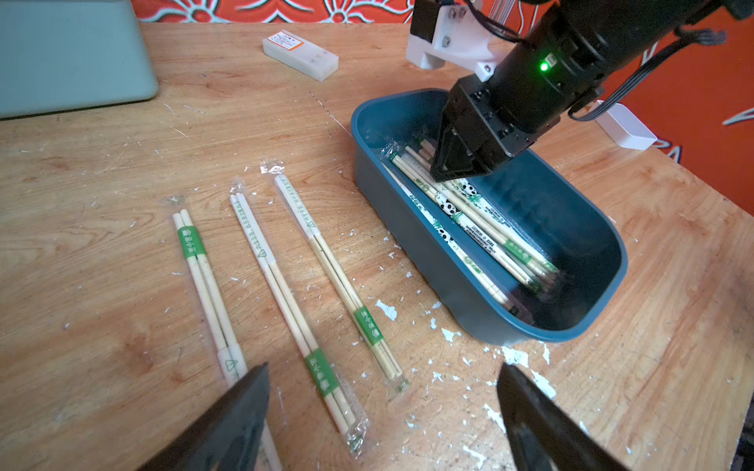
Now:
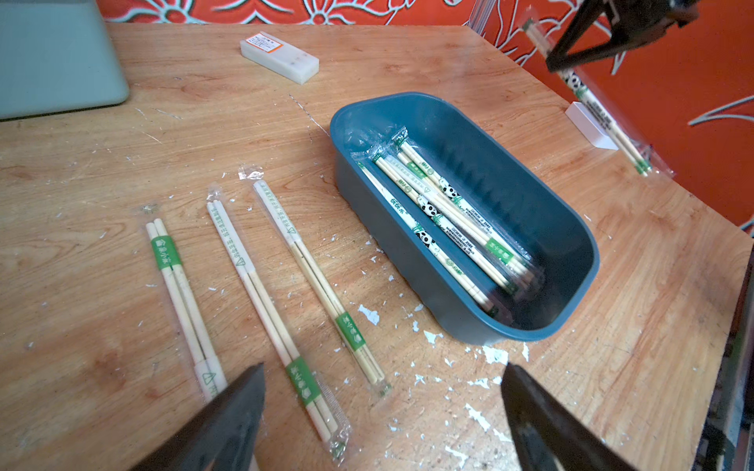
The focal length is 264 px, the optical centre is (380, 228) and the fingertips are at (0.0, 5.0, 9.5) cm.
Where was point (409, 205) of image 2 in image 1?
[427, 203]
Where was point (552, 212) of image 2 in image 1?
[576, 212]
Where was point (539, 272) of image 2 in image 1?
[560, 275]
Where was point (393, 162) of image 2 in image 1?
[410, 160]
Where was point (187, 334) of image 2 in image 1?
[210, 322]
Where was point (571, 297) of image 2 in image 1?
[597, 299]
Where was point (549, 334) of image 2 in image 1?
[572, 336]
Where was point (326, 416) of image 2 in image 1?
[344, 408]
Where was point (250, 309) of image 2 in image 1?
[271, 299]
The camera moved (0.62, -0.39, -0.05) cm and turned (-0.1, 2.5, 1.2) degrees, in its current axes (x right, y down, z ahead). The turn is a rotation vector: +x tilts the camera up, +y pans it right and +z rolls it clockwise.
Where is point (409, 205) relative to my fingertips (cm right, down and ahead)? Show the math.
In image 1: (427, 203)
Lens distortion: small
With the camera's turn undone = (427, 203) rotated by (0.1, -2.5, -1.2) degrees = (415, 202)
Parallax in x = 415 − 409 = 6 px, too small to triangulate
Depth ≈ 28.9 cm
Right of the camera ≈ 3.2 cm
Down from the camera ≈ -2.3 cm
From the fingertips = (right, down, depth) − fingertips = (3.2, -2.3, 28.9) − (0.0, 5.0, 9.5) = (3.2, -7.3, 19.4) cm
Between the fingers? no
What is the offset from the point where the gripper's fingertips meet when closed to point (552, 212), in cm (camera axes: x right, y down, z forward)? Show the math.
In image 1: (576, 212)
Lens distortion: small
With the camera's turn undone = (576, 212) rotated by (0.1, -2.5, -1.2) degrees = (558, 208)
Parallax in x = 558 − 552 = 6 px, too small to triangulate
Depth ≈ 26.1 cm
Right of the camera ≈ 17.0 cm
Down from the camera ≈ -1.4 cm
From the fingertips = (right, down, depth) − fingertips = (17.0, -1.4, 26.1) − (0.0, 5.0, 9.5) = (17.0, -6.4, 16.6) cm
Between the fingers? no
